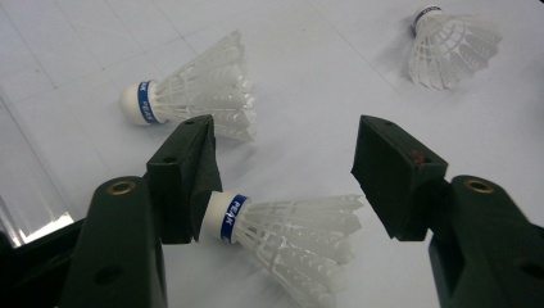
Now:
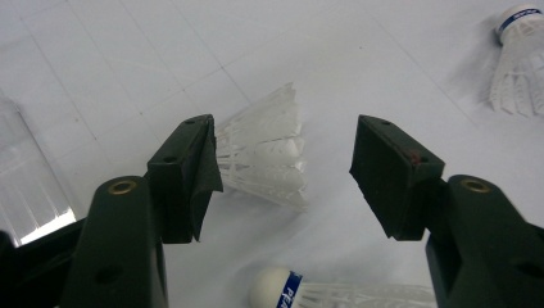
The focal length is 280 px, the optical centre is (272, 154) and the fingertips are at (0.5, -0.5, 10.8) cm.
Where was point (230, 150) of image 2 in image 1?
[182, 94]
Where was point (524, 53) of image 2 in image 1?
[433, 41]
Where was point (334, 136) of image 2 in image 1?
[281, 95]
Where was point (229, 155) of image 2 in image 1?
[181, 99]
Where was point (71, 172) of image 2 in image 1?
[28, 114]
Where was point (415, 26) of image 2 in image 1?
[349, 17]
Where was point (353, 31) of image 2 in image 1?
[298, 17]
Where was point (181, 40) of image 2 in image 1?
[144, 13]
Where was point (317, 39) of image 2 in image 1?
[267, 21]
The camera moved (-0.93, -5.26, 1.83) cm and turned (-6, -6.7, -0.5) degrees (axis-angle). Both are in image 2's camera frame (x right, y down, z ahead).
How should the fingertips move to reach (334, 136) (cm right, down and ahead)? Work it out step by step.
Match in image 1: (281, 95)
Lens distortion: small
With the camera's turn undone = (281, 95) rotated by (6, 6.7, 0.5) degrees = (315, 63)
Disparity in y = 63 - 136 = -73 px
Pixels from centre = 63 - 154 = -91 px
Depth = (focal length · move down - pixels from centre · move ahead) / disparity = (280 · (-5.26) - (-91) · 1.83) / (-73) = (-1472.8 - (-166.53)) / (-73) = -1306.27 / (-73) = 17.9 cm
Right of the camera = (x - centre x) · depth / focal length = (334 - 272) · 17.9 / 280 = 4.0 cm
Down from the camera = (y - centre y) · depth / focal length = (136 - 154) · 17.9 / 280 = -1.2 cm
From the fingertips = (right, down, depth) - fingertips = (4.0, -1.2, 17.9) - (0.5, -0.5, 10.8) = (3.5, -0.7, 7.1) cm
Between the fingers? no
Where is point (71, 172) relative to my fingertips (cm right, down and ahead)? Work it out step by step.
Match in image 1: (28, 114)
Lens distortion: small
With the camera's turn undone = (28, 114) rotated by (6, 6.7, 0.5) degrees = (77, 87)
Disparity in y = 87 - 172 = -85 px
Pixels from centre = 87 - 154 = -67 px
Depth = (focal length · move down - pixels from centre · move ahead) / disparity = (280 · (-5.26) - (-67) · 1.83) / (-85) = (-1472.8 - (-122.61)) / (-85) = -1350.19 / (-85) = 15.9 cm
Right of the camera ≈ -11.6 cm
Down from the camera ≈ 1.0 cm
From the fingertips = (right, down, depth) - fingertips = (-11.6, 1.0, 15.9) - (0.5, -0.5, 10.8) = (-12.1, 1.5, 5.1) cm
Between the fingers? no
